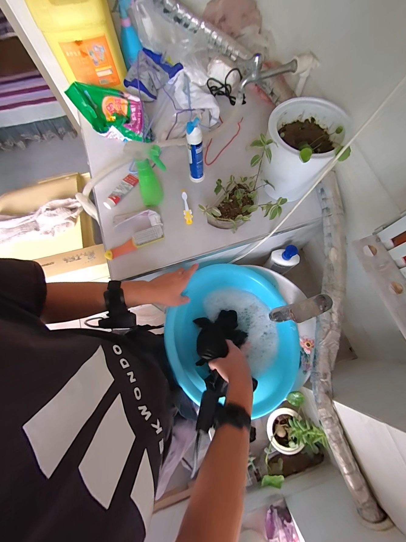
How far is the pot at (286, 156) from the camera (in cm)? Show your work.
Edges: (292, 98), (292, 201)
Actual size parallel to the image plane ≈ 25.5 cm
Size in pixels = 201 - 98 = 103 px
Focal length ≈ 220 px
Depth = focal length × actual size / size in pixels = 220 × 25.5 / 103 = 54.5 cm
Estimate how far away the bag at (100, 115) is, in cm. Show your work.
Edges: (65, 94), (142, 115)
Actual size parallel to the image plane ≈ 24.1 cm
Size in pixels = √((142 - 65)² + (115 - 94)²) = 80 px
Depth = focal length × actual size / size in pixels = 220 × 24.1 / 80 = 66.3 cm
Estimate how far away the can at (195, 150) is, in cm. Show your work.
Edges: (192, 120), (199, 182)
Actual size parallel to the image plane ≈ 16.5 cm
Size in pixels = √((199 - 192)² + (182 - 120)²) = 62 px
Depth = focal length × actual size / size in pixels = 220 × 16.5 / 62 = 58.5 cm
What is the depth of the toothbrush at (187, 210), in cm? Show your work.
Edges: (184, 191), (188, 224)
Actual size parallel to the image plane ≈ 8.5 cm
Size in pixels = √((188 - 184)² + (224 - 191)²) = 33 px
Depth = focal length × actual size / size in pixels = 220 × 8.5 / 33 = 56.7 cm
